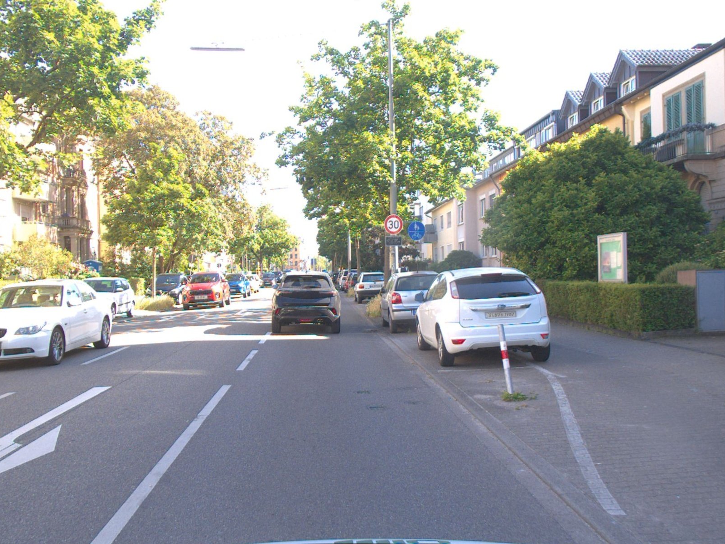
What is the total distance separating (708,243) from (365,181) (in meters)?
11.0

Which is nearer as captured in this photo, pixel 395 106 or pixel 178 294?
pixel 395 106

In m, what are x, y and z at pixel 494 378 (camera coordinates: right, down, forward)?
(1.81, 1.40, 10.05)

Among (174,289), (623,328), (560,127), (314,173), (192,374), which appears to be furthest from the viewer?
(560,127)

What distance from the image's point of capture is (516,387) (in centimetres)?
911

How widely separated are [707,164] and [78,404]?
835 inches

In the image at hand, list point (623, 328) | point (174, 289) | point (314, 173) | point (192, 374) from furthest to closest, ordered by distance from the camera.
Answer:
point (174, 289) → point (314, 173) → point (623, 328) → point (192, 374)

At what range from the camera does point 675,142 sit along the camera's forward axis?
84.9 ft

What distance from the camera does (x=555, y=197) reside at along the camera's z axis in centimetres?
2025

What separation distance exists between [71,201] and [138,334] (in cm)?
4250

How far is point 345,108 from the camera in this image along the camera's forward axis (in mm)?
25876

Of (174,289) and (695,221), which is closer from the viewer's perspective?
(695,221)

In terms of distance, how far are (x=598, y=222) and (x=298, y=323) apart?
8.34m

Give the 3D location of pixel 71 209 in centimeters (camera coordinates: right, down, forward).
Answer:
(-2303, -472, 5753)

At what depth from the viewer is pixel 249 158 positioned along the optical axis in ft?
197

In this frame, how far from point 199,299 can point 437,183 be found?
1353cm

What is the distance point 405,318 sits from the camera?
59.7 ft

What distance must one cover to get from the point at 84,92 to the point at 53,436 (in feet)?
44.2

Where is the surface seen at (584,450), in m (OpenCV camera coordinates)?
(1.84, 1.41, 6.10)

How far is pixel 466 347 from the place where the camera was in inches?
441

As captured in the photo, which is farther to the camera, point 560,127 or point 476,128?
point 560,127

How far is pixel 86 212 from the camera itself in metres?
61.9

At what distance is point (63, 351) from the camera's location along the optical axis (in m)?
13.3
